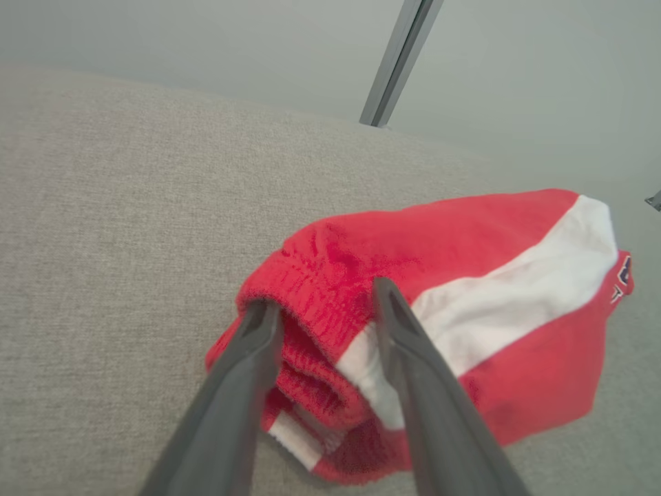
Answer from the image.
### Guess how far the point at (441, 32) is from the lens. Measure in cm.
59.8 centimetres

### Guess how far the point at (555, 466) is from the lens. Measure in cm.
15.3 centimetres

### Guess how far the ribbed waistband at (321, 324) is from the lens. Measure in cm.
9.7 centimetres

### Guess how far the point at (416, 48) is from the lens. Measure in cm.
61.2 centimetres

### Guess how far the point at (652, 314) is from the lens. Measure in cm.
26.3 centimetres

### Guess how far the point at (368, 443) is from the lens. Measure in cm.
10.7 centimetres

